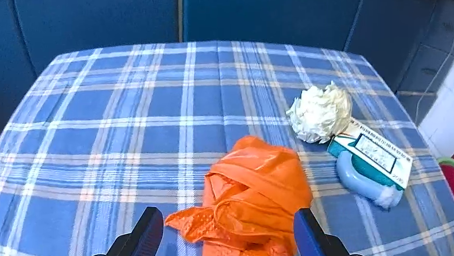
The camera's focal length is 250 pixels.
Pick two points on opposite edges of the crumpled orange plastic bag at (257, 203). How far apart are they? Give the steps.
Real span ≈ 9.1 cm
Edges: (191, 242), (305, 176)
Span in the image = √((305 − 191)² + (242 − 176)²) = 132 px
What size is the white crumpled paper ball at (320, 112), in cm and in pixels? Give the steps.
Real span ≈ 5.0 cm
Edges: (308, 87), (332, 137)
Span in the image = √((332 − 308)² + (137 − 87)²) = 55 px
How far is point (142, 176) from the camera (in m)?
0.199
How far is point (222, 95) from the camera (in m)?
0.277
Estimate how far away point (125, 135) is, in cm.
22.6
